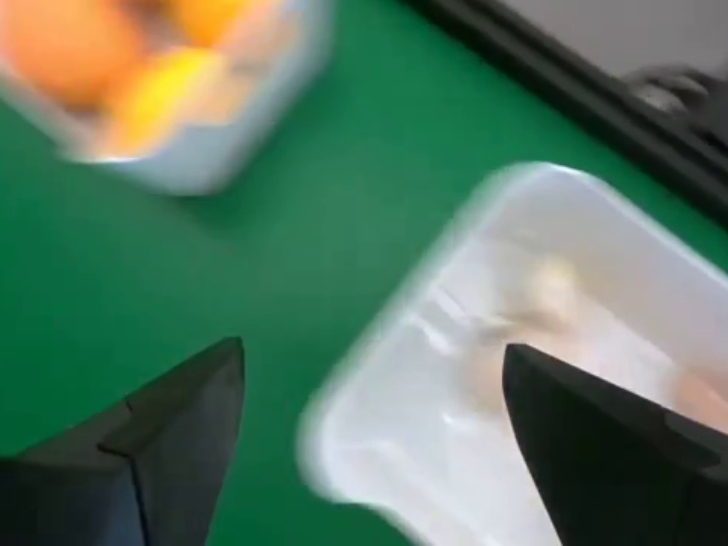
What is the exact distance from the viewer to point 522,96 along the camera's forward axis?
0.258 meters

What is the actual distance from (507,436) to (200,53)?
0.737ft

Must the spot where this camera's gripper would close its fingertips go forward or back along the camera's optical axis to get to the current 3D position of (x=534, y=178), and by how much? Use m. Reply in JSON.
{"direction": "forward", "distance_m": 0.061}

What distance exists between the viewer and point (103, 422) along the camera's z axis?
0.064 metres

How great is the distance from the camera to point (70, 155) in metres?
0.257

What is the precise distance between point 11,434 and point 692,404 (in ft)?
1.067

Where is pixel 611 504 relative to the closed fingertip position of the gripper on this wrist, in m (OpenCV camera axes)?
(0.033, 0.015, -0.035)

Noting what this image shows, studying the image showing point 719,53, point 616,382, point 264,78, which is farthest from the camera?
point 719,53

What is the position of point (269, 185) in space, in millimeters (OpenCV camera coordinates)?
(-50, -46, 254)

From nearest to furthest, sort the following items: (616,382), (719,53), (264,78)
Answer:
(264,78) < (616,382) < (719,53)

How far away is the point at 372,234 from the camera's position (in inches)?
9.86

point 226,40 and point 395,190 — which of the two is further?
point 395,190

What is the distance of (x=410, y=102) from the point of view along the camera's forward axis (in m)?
0.259

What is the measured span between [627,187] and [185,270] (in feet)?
0.741

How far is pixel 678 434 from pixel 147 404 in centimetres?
7.5

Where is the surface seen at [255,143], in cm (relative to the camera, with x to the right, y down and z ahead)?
(-5.8, -6.8, 25.7)

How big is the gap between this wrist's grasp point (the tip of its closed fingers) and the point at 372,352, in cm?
12.4

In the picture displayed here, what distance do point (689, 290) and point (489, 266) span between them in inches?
3.35

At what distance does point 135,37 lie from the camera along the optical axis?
0.716 ft

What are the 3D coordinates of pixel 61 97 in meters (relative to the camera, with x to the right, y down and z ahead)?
(-0.139, -0.081, 0.217)

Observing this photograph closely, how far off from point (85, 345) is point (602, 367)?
0.255 metres

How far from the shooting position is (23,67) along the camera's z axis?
0.212 m

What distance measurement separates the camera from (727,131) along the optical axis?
24.4cm

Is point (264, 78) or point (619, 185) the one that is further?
point (619, 185)

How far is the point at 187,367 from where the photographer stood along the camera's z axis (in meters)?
0.086

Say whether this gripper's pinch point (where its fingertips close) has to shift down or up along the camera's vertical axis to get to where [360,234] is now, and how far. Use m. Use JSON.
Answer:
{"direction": "up", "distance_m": 0.039}

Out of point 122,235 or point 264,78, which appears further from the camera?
point 122,235
